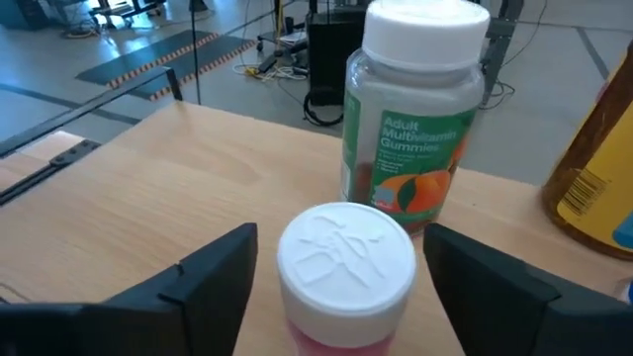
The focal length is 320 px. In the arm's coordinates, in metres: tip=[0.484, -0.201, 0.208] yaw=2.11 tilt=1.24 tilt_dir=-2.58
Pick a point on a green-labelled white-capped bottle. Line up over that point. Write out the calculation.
Green-labelled white-capped bottle: at (420, 118)
Spot straight below the gripper: (344, 234)
Gap right in the image ≈ 0.034 m
Gap up in the image ≈ 0.046 m
Image right, in the arm's axes = (cos(yaw), sin(yaw)) = (cos(2.11), sin(2.11)) = (-0.513, 0.858)
Image up, in the arm's axes = (-sin(yaw), cos(yaw)) = (-0.858, -0.513)
Move = gap right · image right + gap up · image up = 0.034 · (-0.513, 0.858) + 0.046 · (-0.858, -0.513) = (-0.057, 0.006) m
Goal = tip + move = (0.484, -0.201) + (-0.057, 0.006) = (0.427, -0.195) m
Distance to move = √((-0.057)² + 0.006²) = 0.057 m
Lined up before moving (within 0.02 m)? 0.057 ≥ 0.02, so no
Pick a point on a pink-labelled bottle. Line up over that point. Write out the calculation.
Pink-labelled bottle: at (345, 266)
Spot straight below the gripper: (344, 234)
Gap right in the image ≈ -0.002 m
Gap up in the image ≈ -0.021 m
Image right, in the arm's axes = (cos(yaw), sin(yaw)) = (cos(2.11), sin(2.11)) = (-0.513, 0.858)
Image up, in the arm's axes = (-sin(yaw), cos(yaw)) = (-0.858, -0.513)
Move = gap right · image right + gap up · image up = -0.002 · (-0.513, 0.858) + (-0.021) · (-0.858, -0.513) = (0.019, 0.009) m
Goal = tip + move = (0.484, -0.201) + (0.019, 0.009) = (0.503, -0.192) m
Distance to move = √(0.019² + 0.009²) = 0.021 m
Lined up before moving (within 0.02 m)? 0.021 ≥ 0.02, so no
